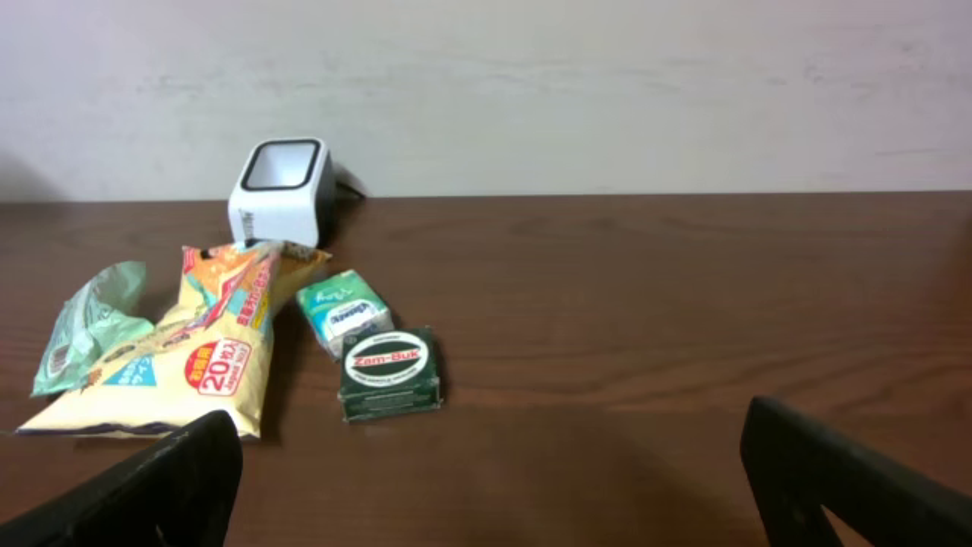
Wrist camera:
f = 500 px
the round label at pixel column 386, row 359 distance from fingertips - 241 millimeters
end effector to the small teal packet at pixel column 93, row 327 axial - 223 millimeters
